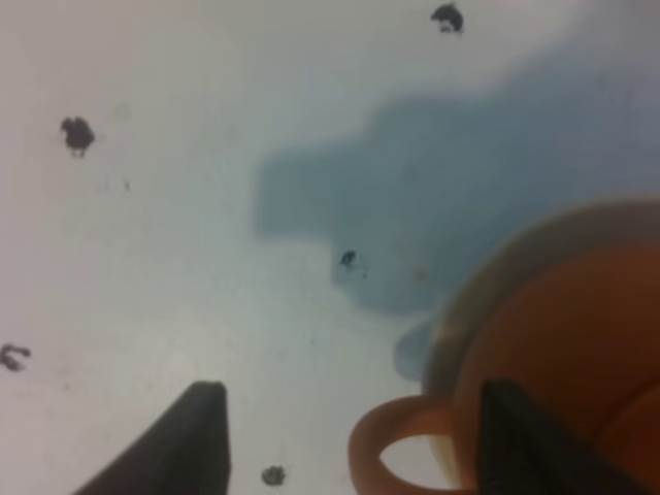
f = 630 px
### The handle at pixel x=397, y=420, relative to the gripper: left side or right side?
Right.

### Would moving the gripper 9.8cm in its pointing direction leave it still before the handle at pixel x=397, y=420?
No.

